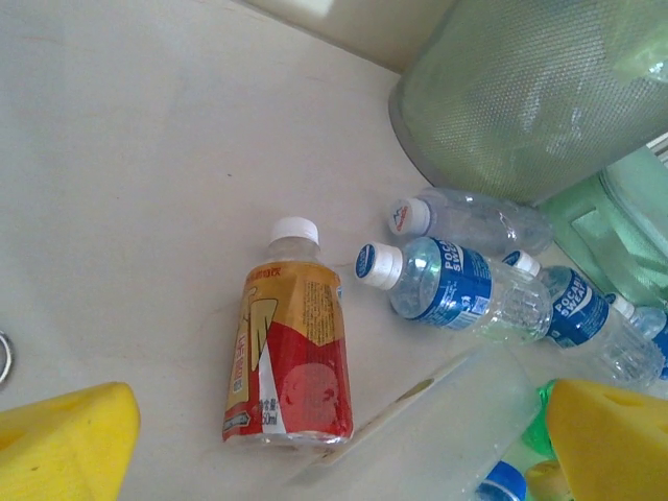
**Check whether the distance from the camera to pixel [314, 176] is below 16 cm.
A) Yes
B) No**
B

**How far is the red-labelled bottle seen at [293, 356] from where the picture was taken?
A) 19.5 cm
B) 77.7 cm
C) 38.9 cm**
A

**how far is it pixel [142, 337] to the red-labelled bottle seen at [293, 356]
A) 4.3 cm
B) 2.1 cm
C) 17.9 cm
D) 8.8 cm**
D

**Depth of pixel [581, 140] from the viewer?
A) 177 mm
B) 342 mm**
B

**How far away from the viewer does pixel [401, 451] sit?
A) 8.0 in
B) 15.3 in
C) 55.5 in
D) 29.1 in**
A

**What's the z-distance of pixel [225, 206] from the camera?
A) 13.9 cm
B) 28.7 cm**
B

